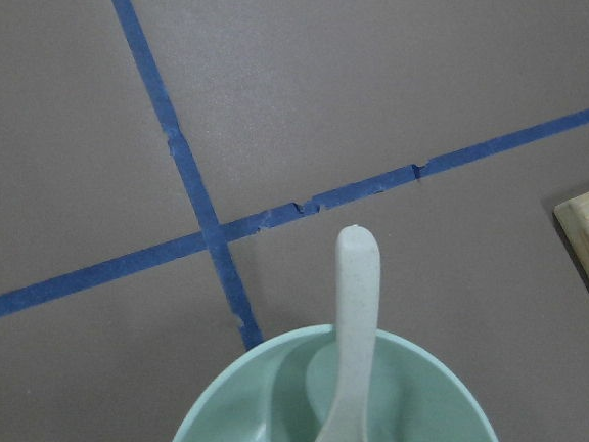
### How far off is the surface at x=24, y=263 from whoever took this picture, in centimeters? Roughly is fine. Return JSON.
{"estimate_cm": 23}

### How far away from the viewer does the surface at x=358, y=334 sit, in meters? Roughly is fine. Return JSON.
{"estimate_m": 0.20}

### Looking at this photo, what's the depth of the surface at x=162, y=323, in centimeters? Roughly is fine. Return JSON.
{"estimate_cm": 24}

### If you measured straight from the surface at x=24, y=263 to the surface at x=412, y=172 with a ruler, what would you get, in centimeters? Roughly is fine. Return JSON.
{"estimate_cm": 23}

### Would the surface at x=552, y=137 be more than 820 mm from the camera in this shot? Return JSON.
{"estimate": false}

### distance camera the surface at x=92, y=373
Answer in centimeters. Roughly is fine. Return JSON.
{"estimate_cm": 22}

